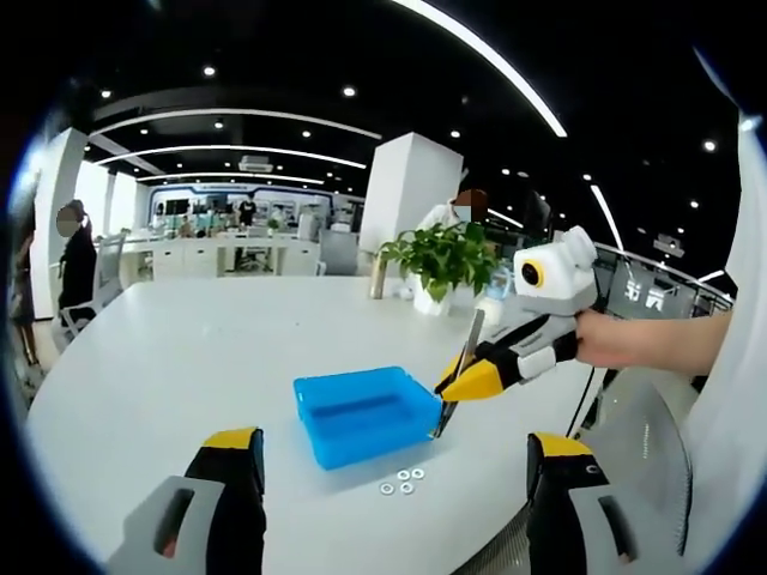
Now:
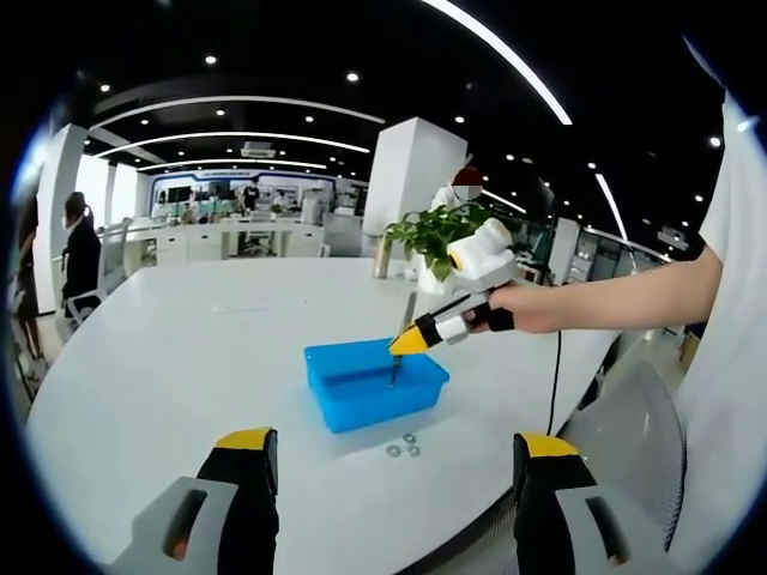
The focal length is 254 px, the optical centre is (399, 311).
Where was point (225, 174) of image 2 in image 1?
[223, 187]
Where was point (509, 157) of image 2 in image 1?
[505, 171]
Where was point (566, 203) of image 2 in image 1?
[562, 215]
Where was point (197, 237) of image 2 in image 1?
[193, 252]
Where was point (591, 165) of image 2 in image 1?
[586, 177]
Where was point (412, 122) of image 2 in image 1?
[409, 137]
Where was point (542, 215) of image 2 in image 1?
[538, 228]
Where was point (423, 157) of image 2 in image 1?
[419, 173]
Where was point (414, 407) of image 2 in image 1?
[408, 441]
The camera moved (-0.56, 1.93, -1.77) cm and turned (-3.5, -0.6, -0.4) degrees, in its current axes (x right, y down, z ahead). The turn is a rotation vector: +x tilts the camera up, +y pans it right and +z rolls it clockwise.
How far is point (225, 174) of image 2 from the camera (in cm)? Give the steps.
Match in image 1: (223, 187)
Lens distortion: too large to triangulate
Depth ≈ 371.7 cm
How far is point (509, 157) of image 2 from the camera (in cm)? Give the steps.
Match in image 1: (505, 171)
Lens distortion: too large to triangulate
Depth ≈ 320.9 cm
